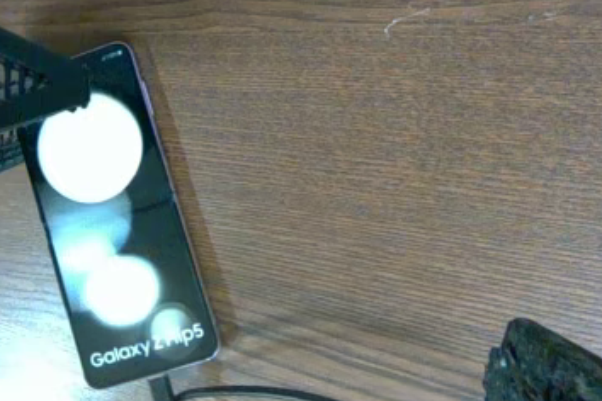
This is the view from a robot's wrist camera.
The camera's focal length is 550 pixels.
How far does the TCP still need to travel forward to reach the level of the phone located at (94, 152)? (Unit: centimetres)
18.4 cm.
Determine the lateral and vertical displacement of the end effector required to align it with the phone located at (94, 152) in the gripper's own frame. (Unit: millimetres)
Left 75 mm, down 53 mm.
